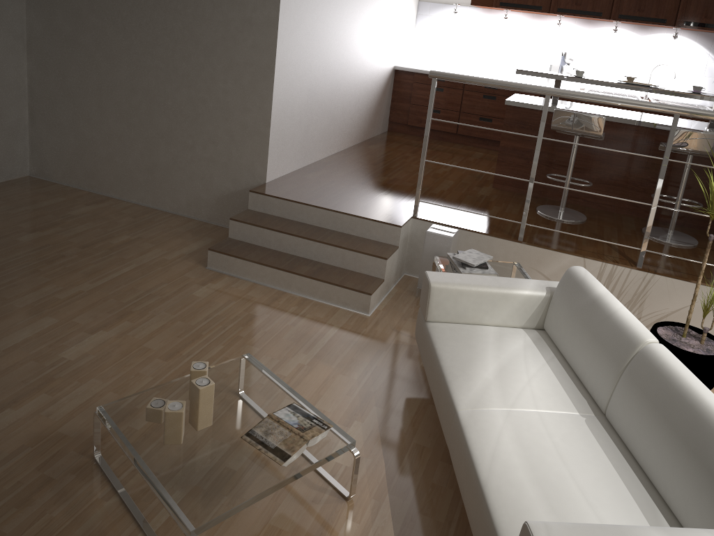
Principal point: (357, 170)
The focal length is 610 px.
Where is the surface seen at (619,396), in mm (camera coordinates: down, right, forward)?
(870, 1009, 2347)

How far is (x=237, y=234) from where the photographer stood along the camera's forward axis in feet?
14.4

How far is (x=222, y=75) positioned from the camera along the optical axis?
4756 mm

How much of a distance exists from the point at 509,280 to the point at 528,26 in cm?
486

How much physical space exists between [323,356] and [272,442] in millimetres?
1120

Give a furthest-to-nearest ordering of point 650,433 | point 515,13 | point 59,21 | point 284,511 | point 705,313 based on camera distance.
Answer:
point 515,13 → point 59,21 → point 705,313 → point 284,511 → point 650,433

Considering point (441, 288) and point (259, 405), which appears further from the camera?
point (441, 288)

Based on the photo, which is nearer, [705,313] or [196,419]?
[196,419]

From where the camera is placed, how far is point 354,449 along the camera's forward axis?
233cm

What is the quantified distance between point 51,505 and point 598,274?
3.28 m

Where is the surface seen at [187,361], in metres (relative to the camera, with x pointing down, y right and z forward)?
(0.98, -0.87, 3.15)

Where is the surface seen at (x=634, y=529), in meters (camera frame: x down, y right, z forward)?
(0.96, 0.74, 1.64)

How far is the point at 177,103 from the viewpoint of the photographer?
4.96 meters

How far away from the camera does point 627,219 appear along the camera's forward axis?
4.96 m

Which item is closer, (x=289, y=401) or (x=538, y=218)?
(x=289, y=401)

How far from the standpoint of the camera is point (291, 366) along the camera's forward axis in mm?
3209

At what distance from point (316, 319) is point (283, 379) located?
0.65m

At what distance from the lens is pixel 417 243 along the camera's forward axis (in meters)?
4.43

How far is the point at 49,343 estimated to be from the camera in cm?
316

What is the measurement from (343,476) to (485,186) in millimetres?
3383

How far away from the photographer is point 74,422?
262 centimetres

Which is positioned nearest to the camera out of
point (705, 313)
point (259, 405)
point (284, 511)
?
point (284, 511)

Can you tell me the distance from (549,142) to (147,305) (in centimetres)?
344
